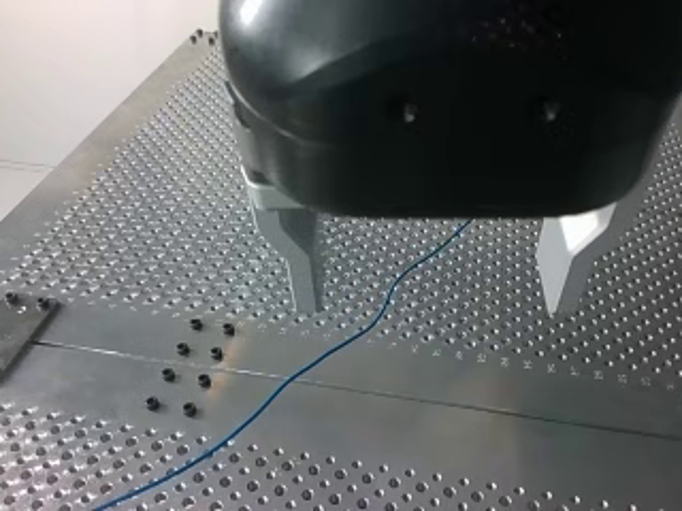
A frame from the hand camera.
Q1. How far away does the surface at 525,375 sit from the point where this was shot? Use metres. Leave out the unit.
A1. 0.54

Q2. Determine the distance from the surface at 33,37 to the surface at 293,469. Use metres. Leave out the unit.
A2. 1.64

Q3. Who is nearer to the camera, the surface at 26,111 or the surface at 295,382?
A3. surface at 295,382

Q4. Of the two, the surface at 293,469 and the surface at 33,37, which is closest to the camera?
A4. surface at 293,469

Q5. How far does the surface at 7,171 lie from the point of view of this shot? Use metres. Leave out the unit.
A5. 2.04

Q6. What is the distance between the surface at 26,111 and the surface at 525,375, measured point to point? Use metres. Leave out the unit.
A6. 1.79

